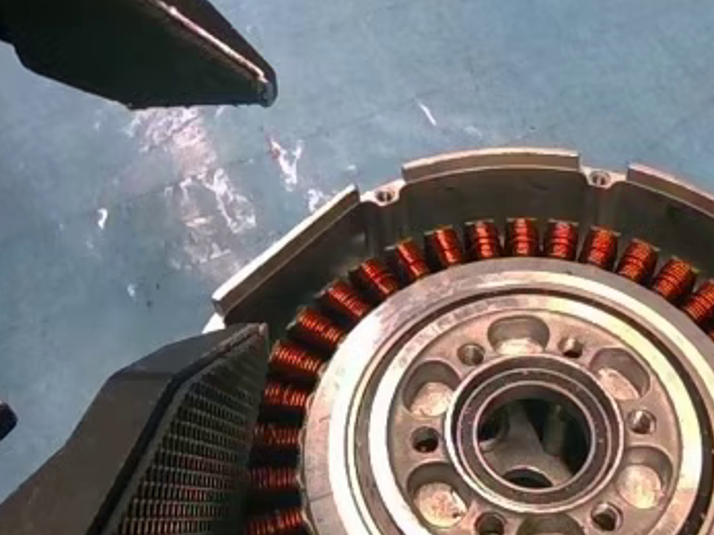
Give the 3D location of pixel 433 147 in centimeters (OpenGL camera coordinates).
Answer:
(1.8, 2.9, -19.3)

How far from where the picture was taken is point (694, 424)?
0.100m

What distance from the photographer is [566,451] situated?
3.95 inches

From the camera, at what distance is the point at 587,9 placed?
0.709 feet

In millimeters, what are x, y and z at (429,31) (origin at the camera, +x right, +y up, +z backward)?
(20, 63, -217)

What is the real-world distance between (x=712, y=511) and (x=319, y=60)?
0.155 metres

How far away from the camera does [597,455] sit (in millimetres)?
97

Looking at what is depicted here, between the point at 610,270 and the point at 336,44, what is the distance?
0.128m

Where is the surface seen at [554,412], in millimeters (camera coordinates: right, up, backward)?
(26, -19, -103)

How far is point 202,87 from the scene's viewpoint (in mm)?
140

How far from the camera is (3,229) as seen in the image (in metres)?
0.191

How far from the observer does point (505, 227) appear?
122 millimetres

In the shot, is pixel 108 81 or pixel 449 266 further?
pixel 108 81

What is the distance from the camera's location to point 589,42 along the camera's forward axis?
0.208 meters

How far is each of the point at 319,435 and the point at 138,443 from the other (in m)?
0.038

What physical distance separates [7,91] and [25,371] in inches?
3.59

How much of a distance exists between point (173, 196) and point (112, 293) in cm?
2.8

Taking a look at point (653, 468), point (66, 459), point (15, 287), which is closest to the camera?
point (66, 459)

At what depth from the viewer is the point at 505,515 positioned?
10.1 centimetres

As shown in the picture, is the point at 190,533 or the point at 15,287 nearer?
the point at 190,533

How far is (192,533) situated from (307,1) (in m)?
0.182

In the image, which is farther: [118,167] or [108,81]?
[118,167]

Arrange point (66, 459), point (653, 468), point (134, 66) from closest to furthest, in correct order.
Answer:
point (66, 459) → point (653, 468) → point (134, 66)
